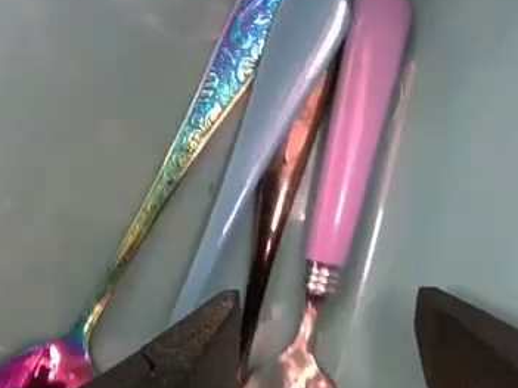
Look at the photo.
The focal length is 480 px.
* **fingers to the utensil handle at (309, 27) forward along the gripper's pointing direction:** 1.7 inches.
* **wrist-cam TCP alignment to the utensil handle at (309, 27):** Left 0.2 inches; up 2.4 inches.
